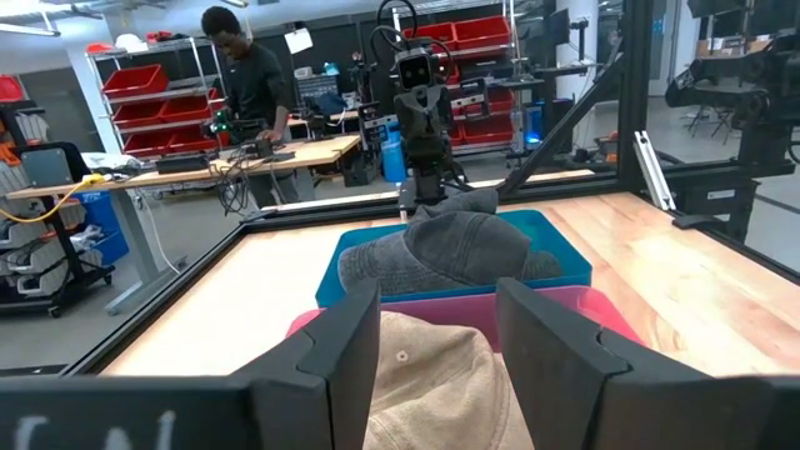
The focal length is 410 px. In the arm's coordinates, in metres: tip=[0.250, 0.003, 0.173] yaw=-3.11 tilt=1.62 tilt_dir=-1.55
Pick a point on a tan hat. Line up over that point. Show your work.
Tan hat: pixel (445, 406)
Spot straight below the gripper: below the picture
Error right in the picture ≈ 0.001 m
Error up in the picture ≈ 0.098 m
Picture right, in the arm's axes = (cos(yaw), sin(yaw)) = (cos(-3.11), sin(-3.11)) = (-1.000, -0.032)
Picture up, in the arm's axes = (-sin(yaw), cos(yaw)) = (0.032, -1.000)
Move = error right × picture right + error up × picture up = 0.001 × (-1.000, -0.032) + 0.098 × (0.032, -1.000) = (0.002, -0.098) m
Goal = tip + move = (0.250, 0.003) + (0.002, -0.098) = (0.252, -0.095) m
Distance to move = √(0.002² + (-0.098)²) = 0.098 m
Lined up before moving (within 0.02 m)? 0.098 ≥ 0.02, so no
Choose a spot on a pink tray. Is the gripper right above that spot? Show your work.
Pink tray: pixel (468, 311)
Spot straight below the gripper: below the picture
Error right in the picture ≈ 0.032 m
Error up in the picture ≈ 0.215 m
Picture right, in the arm's axes = (cos(yaw), sin(yaw)) = (cos(-3.11), sin(-3.11)) = (-1.000, -0.032)
Picture up, in the arm's axes = (-sin(yaw), cos(yaw)) = (0.032, -1.000)
Move = error right × picture right + error up × picture up = 0.032 × (-1.000, -0.032) + 0.215 × (0.032, -1.000) = (-0.025, -0.216) m
Goal = tip + move = (0.250, 0.003) + (-0.025, -0.216) = (0.225, -0.213) m
Distance to move = √((-0.025)² + (-0.216)²) = 0.217 m
Lined up (within 0.02 m)? 0.217 ≥ 0.02, so no
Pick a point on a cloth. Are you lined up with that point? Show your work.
Cloth: pixel (459, 249)
Spot straight below the gripper: below the picture
Error right in the picture ≈ 0.033 m
Error up in the picture ≈ 0.264 m
Picture right, in the arm's axes = (cos(yaw), sin(yaw)) = (cos(-3.11), sin(-3.11)) = (-1.000, -0.032)
Picture up, in the arm's axes = (-sin(yaw), cos(yaw)) = (0.032, -1.000)
Move = error right × picture right + error up × picture up = 0.033 × (-1.000, -0.032) + 0.264 × (0.032, -1.000) = (-0.025, -0.265) m
Goal = tip + move = (0.250, 0.003) + (-0.025, -0.265) = (0.225, -0.262) m
Distance to move = √((-0.025)² + (-0.265)²) = 0.266 m
Lined up (within 0.02 m)? 0.266 ≥ 0.02, so no
